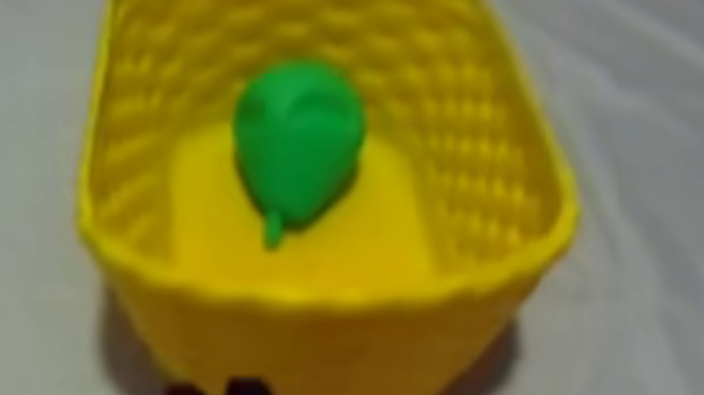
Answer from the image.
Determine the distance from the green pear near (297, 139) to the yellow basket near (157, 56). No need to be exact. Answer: Approx. 78 mm
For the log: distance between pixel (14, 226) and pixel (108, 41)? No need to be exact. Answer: Approx. 113 mm
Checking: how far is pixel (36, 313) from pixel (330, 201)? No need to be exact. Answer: Approx. 148 mm
